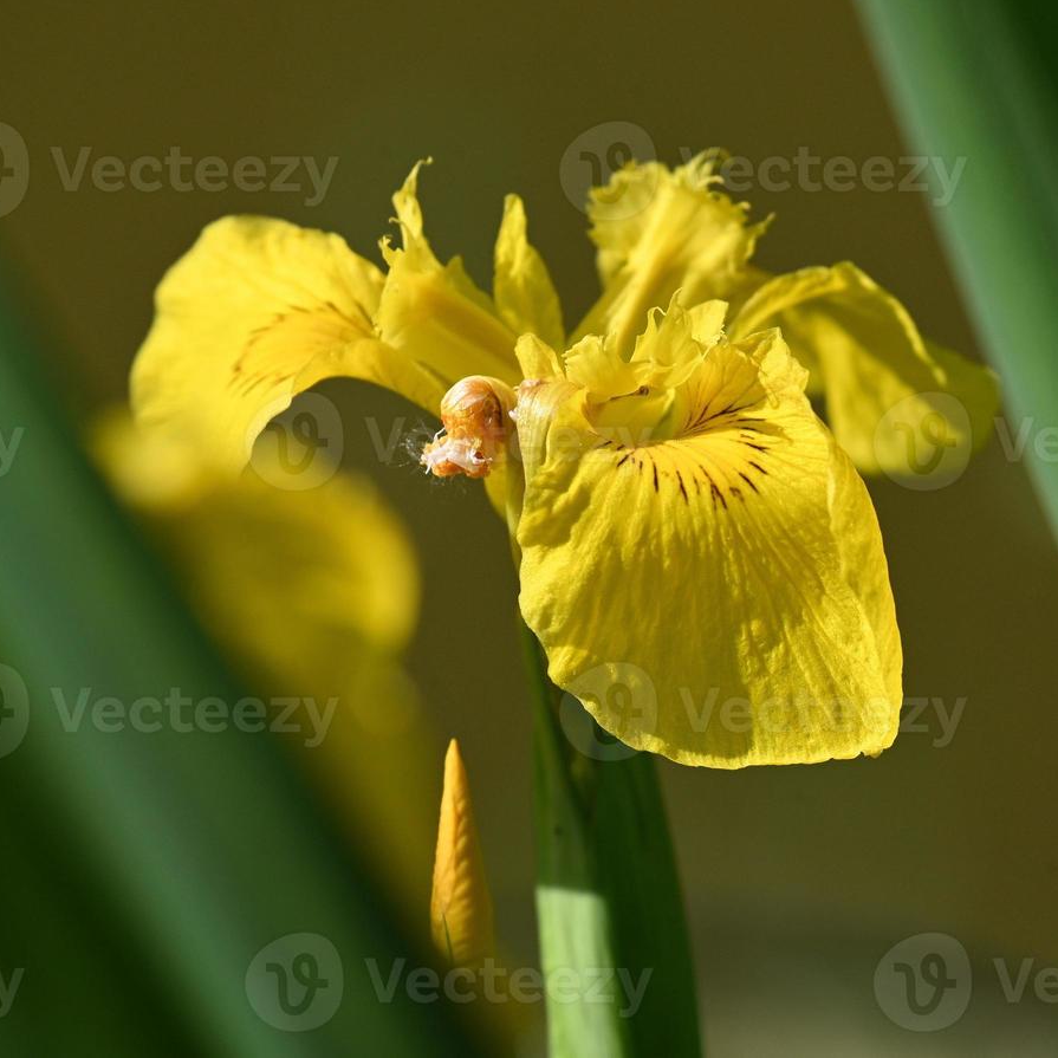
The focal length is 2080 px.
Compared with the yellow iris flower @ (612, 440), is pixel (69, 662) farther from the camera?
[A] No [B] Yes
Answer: A
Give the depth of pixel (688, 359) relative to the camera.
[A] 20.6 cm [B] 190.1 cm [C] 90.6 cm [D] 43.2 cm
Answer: A
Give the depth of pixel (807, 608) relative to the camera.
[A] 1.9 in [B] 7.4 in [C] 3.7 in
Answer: B
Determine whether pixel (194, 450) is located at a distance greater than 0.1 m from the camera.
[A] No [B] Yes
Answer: B
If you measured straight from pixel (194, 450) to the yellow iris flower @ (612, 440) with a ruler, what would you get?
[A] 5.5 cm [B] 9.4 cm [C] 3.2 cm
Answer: A
